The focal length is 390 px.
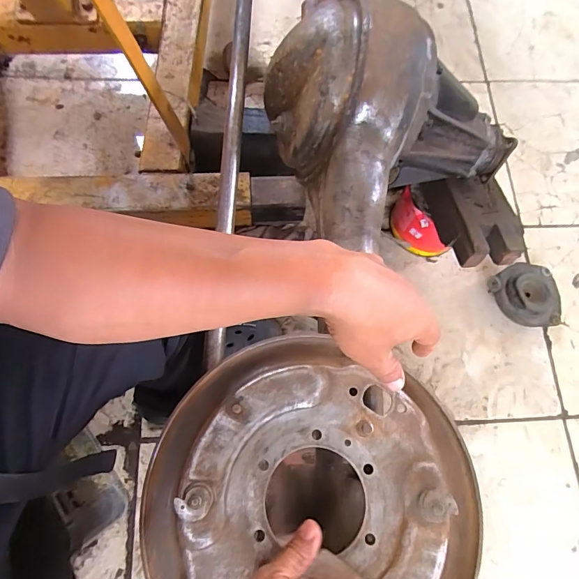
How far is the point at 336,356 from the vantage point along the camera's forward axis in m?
0.411

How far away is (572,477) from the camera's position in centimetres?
71.3

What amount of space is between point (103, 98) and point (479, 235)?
2.697 feet

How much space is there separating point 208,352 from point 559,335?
0.740 m

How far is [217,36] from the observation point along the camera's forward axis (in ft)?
3.249

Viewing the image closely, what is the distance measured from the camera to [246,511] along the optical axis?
1.144 ft

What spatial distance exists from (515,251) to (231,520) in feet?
1.770

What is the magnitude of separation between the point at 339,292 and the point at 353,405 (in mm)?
188

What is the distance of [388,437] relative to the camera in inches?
14.84

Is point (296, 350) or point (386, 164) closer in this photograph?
point (296, 350)

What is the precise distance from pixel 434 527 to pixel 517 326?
56.9 cm

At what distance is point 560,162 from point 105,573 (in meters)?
1.232

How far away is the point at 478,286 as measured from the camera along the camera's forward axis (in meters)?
0.816

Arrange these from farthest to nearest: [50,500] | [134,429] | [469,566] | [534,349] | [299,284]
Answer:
1. [534,349]
2. [134,429]
3. [50,500]
4. [469,566]
5. [299,284]

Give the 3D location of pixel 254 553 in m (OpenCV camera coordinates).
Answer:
(-0.031, 0.230, 0.338)

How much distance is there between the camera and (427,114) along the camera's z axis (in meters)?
0.480

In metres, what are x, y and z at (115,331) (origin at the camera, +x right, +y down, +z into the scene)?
(-0.113, 0.027, 0.252)

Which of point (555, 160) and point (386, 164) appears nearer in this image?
point (386, 164)

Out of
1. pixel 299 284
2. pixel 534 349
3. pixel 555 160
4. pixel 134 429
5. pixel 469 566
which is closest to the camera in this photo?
pixel 299 284

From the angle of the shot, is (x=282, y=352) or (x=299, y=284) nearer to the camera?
(x=299, y=284)

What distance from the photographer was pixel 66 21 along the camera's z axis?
0.721 m

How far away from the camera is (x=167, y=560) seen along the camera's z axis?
0.337 meters

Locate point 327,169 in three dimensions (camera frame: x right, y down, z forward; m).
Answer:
(0.047, -0.149, 0.484)
